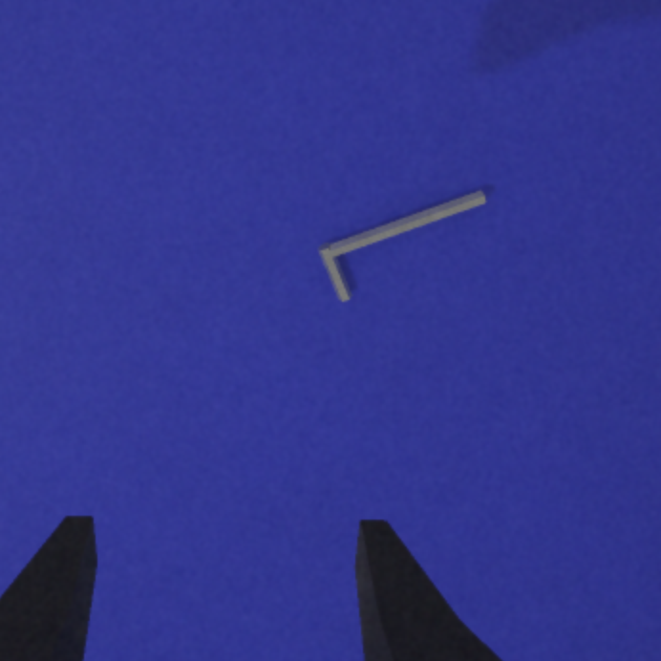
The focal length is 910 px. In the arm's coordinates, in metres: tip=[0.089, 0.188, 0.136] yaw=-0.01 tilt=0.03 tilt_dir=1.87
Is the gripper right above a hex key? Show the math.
Hex key: pixel (388, 232)
Going straight down, the gripper lands at: (235, 270)
Error right in the image ≈ 0.037 m
Error up in the image ≈ 0.013 m
Image right, in the arm's axes = (cos(yaw), sin(yaw)) = (cos(-0.01), sin(-0.01)) = (1.000, -0.010)
Image up, in the arm's axes = (-sin(yaw), cos(yaw)) = (0.010, 1.000)
Move = error right × image right + error up × image up = 0.037 × (1.000, -0.010) + 0.013 × (0.010, 1.000) = (0.037, 0.013) m
New position = tip + move = (0.089, 0.188) + (0.037, 0.013) = (0.126, 0.201) m
Distance to move = √(0.037² + 0.013²) = 0.039 m
Lined up (within 0.02 m)? 0.039 ≥ 0.02, so no
